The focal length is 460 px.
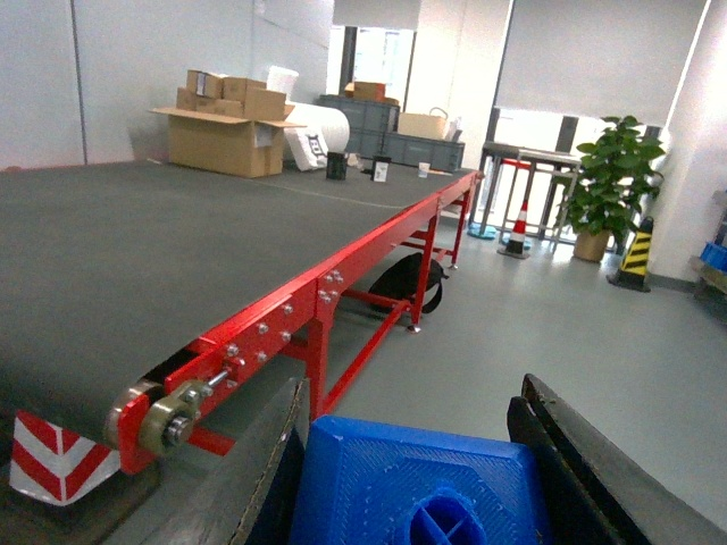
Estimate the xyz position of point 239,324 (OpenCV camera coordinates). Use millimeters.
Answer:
(-215, 69, 745)

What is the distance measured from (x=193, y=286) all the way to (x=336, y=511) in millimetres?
871

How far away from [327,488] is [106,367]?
2.077ft

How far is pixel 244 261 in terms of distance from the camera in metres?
1.035

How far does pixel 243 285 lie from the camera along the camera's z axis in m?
0.908

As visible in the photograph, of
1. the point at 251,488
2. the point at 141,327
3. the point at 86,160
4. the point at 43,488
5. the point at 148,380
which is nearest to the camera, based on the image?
the point at 251,488

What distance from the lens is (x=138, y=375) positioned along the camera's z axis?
589 mm

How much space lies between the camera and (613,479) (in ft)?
0.217

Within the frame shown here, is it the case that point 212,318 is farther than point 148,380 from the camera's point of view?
Yes

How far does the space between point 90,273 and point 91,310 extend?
17.3cm

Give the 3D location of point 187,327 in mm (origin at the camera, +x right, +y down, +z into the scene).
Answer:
(-289, 72, 720)

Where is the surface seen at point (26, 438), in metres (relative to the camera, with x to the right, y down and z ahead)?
(-0.870, 0.399, 1.150)

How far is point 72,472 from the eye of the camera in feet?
3.814

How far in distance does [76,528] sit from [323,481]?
58.56 inches

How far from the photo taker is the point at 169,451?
56.3cm

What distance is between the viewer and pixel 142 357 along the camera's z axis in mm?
629

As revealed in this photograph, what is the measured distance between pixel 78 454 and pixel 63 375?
768mm

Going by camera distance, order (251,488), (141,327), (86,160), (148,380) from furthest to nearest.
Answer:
(86,160), (141,327), (148,380), (251,488)

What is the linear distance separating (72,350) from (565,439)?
0.711 metres

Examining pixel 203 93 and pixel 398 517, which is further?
pixel 203 93

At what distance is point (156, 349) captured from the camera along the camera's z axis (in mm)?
652

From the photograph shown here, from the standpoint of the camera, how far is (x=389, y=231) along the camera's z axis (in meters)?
1.508

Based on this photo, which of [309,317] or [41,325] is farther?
[309,317]
